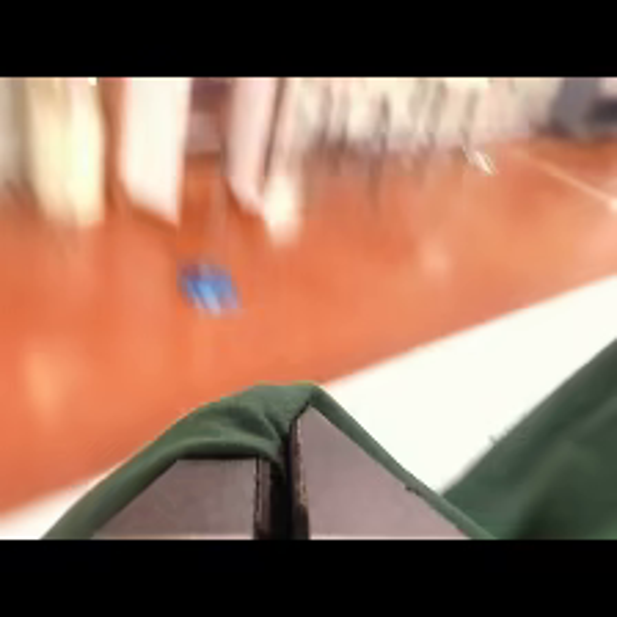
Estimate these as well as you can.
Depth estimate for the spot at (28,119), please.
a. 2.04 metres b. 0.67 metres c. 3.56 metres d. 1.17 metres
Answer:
a
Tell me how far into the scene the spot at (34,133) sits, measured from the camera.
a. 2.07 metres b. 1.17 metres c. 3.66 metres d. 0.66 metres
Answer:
a
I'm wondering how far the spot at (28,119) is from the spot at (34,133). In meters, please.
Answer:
0.04 metres
